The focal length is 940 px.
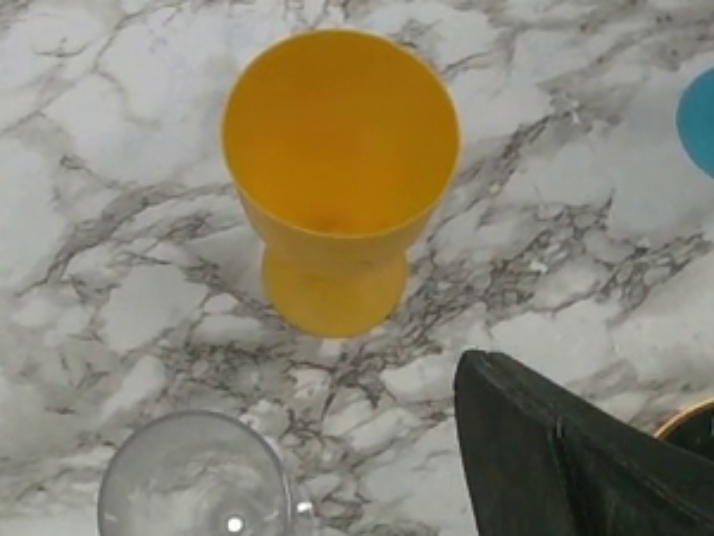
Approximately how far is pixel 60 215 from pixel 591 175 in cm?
28.5

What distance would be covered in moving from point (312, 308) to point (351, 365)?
0.113ft

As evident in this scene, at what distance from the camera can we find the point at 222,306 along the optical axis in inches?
19.01

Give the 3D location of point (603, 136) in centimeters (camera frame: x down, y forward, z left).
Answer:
(-7.0, 51.7, -12.9)

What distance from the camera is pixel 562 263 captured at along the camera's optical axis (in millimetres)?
496

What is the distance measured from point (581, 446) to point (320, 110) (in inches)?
11.01

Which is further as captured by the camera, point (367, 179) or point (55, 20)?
point (55, 20)

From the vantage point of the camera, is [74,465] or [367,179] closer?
[367,179]

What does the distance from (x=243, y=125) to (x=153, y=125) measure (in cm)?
18.7

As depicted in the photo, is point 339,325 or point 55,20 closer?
point 339,325

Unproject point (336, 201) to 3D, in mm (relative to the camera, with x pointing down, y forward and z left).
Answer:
(-28, 392, 9)

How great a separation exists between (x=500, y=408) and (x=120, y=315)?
0.376 meters

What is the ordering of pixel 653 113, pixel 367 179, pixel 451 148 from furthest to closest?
pixel 653 113 → pixel 367 179 → pixel 451 148

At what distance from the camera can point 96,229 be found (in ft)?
1.619

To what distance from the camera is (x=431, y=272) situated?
49.2cm

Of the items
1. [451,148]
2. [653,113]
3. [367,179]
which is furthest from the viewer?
[653,113]

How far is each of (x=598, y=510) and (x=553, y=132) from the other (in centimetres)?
43.6

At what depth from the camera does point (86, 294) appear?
48.3 cm

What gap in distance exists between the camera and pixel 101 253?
1.605ft

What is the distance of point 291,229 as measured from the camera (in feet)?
1.064

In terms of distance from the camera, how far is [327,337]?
48.0 centimetres

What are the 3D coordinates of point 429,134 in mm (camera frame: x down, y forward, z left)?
(-49, 348, -26)

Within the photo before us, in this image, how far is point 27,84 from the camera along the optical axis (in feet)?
1.702
